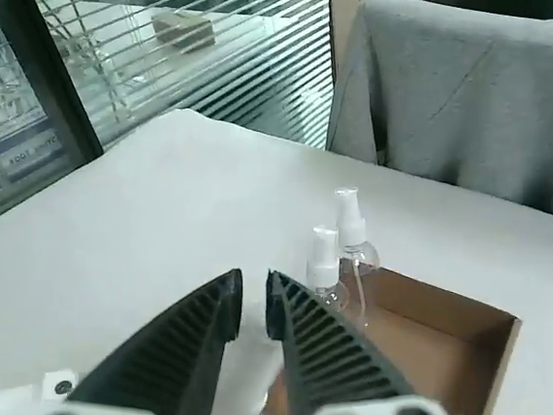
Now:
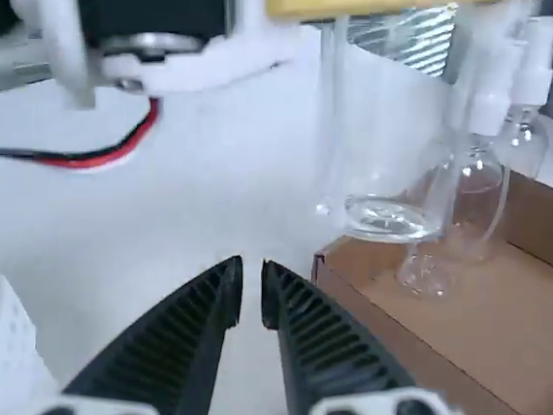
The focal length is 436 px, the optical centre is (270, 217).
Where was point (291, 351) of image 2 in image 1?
on the gripper
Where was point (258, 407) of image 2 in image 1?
out of view
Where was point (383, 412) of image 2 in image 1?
on the gripper
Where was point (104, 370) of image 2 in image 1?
on the gripper
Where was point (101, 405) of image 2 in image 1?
on the gripper
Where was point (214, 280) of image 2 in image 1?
on the gripper
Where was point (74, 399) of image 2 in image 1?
on the gripper
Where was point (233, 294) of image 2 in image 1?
on the gripper
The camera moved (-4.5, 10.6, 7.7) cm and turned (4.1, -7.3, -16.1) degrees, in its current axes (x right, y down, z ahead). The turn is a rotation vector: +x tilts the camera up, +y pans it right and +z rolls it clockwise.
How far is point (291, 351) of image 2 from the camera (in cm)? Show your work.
Match in image 1: it moves with the camera, so can't triangulate
Depth ≈ 9.6 cm
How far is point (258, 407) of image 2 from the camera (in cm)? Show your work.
Match in image 1: out of view, so can't triangulate
Depth ≈ 22.6 cm
